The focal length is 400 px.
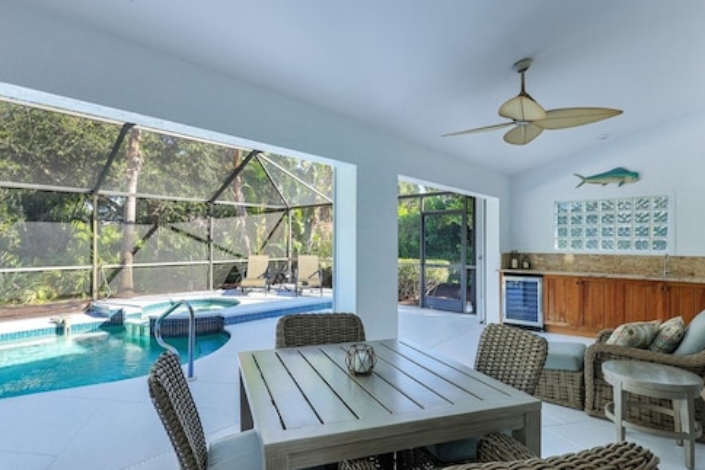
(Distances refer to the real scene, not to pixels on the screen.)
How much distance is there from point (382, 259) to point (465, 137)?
1.96 metres

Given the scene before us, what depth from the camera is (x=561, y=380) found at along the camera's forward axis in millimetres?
3354

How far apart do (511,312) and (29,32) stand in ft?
22.0

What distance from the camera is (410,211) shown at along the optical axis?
8234 millimetres

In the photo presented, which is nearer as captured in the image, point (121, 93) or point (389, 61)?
point (121, 93)

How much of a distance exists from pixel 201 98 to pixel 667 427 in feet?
13.0

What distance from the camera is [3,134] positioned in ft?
15.8

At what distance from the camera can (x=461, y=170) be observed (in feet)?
19.5

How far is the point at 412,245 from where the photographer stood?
8201 mm

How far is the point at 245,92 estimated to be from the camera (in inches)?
122

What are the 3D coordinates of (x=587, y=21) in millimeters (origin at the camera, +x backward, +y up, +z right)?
(-2954, 1498, 1638)

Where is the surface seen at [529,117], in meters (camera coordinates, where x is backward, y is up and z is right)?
(-2.99, 0.85, 1.26)

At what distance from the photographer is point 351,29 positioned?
2.62m

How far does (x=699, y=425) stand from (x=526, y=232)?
4511mm

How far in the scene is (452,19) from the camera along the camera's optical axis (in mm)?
2633

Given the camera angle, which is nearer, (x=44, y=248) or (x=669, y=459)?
(x=669, y=459)

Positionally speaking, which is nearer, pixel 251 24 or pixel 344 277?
pixel 251 24

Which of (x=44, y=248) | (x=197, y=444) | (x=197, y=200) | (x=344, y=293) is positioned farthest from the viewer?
(x=197, y=200)

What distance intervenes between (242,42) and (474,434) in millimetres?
2533

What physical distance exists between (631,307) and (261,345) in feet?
16.1

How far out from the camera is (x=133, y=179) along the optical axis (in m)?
6.40

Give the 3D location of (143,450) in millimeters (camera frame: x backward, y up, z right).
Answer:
(-2391, -1344, -1306)

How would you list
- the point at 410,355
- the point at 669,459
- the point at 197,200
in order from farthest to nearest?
1. the point at 197,200
2. the point at 669,459
3. the point at 410,355
